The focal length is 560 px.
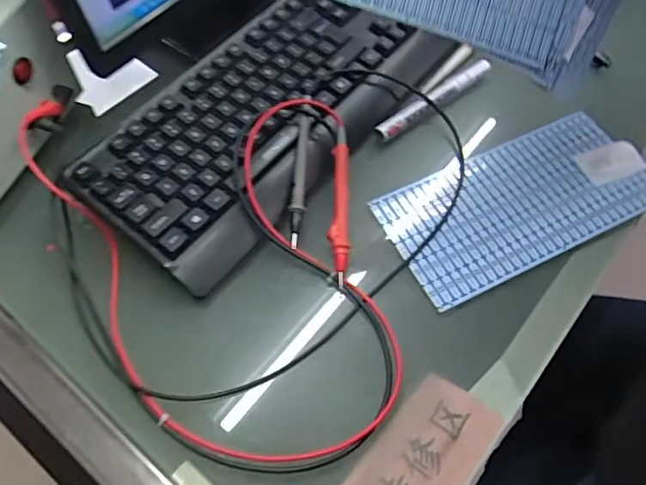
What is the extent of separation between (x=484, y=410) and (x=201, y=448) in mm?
200

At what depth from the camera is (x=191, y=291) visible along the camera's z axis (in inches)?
16.98

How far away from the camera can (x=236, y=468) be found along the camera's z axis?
0.375 metres

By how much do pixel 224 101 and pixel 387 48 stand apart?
0.171 meters

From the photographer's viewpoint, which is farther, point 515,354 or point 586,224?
point 586,224

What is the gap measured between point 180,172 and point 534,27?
0.289 metres

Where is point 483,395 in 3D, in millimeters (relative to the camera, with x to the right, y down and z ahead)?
(117, 111, 406)

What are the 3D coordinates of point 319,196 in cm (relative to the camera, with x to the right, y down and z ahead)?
(-0.3, -4.0, 48.8)

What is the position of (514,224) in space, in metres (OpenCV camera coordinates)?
(0.162, -0.016, 0.471)

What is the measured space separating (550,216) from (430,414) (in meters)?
0.201

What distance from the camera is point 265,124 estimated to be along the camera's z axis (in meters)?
0.489

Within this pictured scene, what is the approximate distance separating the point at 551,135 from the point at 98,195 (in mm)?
405

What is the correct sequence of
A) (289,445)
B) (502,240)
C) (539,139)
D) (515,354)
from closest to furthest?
(289,445) < (515,354) < (502,240) < (539,139)

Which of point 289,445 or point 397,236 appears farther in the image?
point 397,236

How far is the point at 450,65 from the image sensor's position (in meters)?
0.561

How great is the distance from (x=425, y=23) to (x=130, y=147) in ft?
0.852

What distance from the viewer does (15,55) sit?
44.9 centimetres

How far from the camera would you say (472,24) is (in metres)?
0.366

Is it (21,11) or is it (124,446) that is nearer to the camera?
(124,446)

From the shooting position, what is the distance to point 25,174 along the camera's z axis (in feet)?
1.539

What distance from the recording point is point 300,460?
1.230 feet

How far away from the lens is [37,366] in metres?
0.416

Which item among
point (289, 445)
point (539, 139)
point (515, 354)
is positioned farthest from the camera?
point (539, 139)
